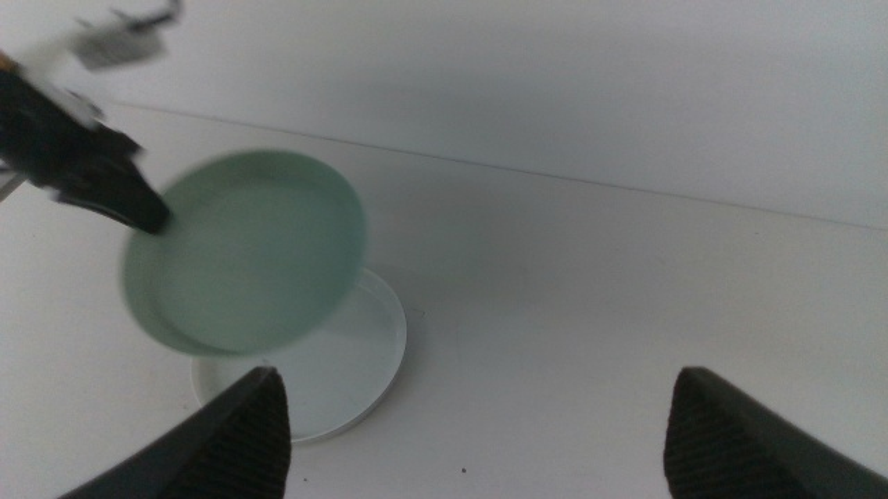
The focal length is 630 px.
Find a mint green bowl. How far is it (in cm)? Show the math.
Pixel: (242, 277)
Opposite edges: (122, 270), (365, 236)
Span in pixels = √((365 - 122)² + (270 - 236)²) = 245 px
True span ≈ 18.0 cm
Distance from the camera = focal length × true span / span in pixels = 630 × 18.0 / 245 = 46.3 cm
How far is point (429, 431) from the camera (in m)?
0.510
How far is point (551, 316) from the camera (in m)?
0.574
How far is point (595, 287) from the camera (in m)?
0.593
